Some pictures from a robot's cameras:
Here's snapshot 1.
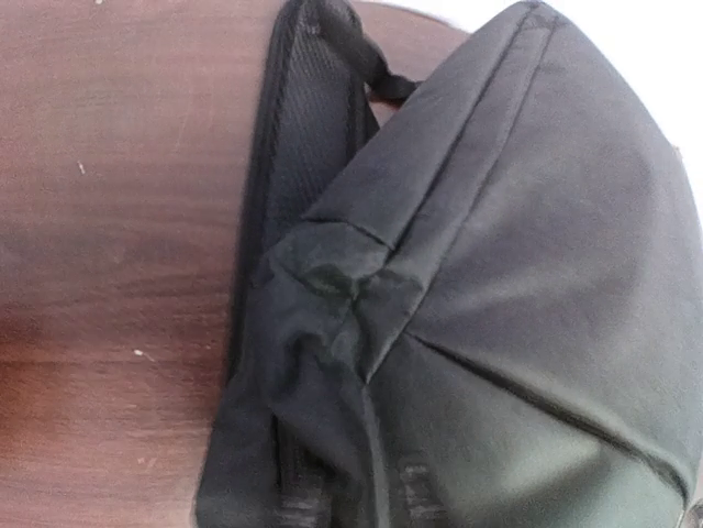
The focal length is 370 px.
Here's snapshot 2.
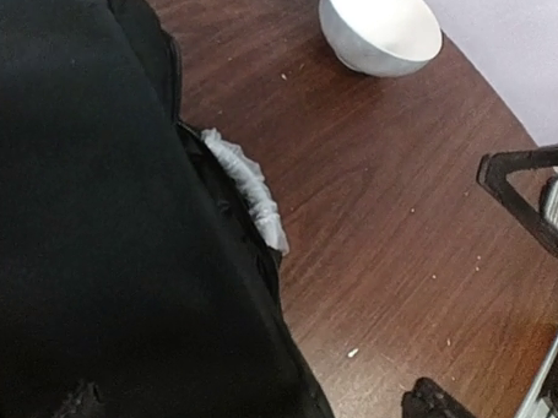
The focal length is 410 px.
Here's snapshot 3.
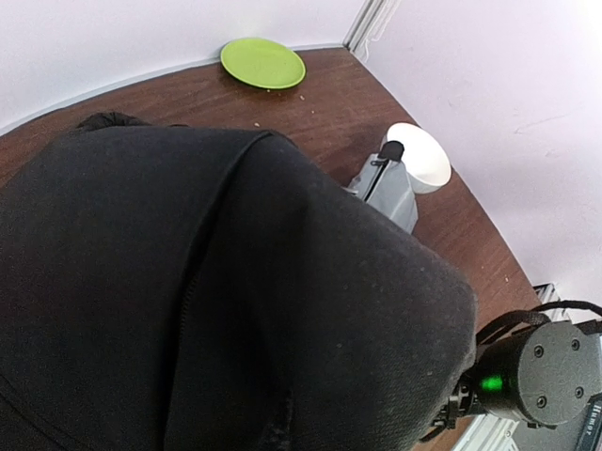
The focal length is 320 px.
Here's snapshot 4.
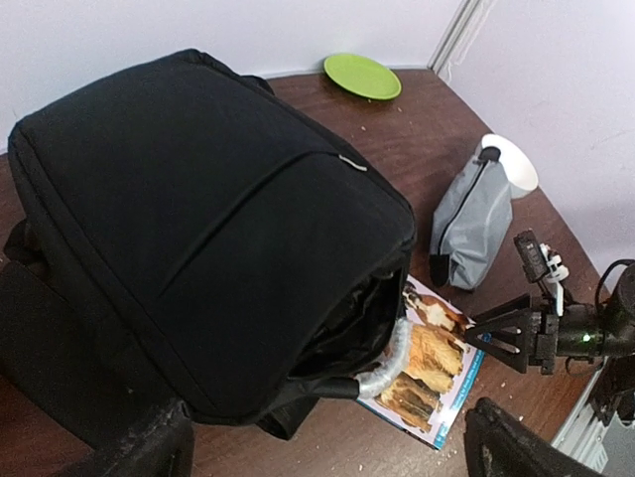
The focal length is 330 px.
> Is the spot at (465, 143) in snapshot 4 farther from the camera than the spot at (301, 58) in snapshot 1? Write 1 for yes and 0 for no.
1
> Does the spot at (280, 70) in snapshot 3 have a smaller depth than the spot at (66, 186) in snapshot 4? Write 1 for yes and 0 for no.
0
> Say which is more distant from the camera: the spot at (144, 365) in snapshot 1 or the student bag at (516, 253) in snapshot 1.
The spot at (144, 365) in snapshot 1
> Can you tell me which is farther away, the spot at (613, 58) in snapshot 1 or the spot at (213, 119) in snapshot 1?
The spot at (613, 58) in snapshot 1
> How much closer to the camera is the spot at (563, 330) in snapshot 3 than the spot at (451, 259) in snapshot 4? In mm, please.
245mm
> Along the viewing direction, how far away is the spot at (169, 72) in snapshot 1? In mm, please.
Roughly 193mm
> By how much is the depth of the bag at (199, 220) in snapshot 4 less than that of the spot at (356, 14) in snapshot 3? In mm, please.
368mm
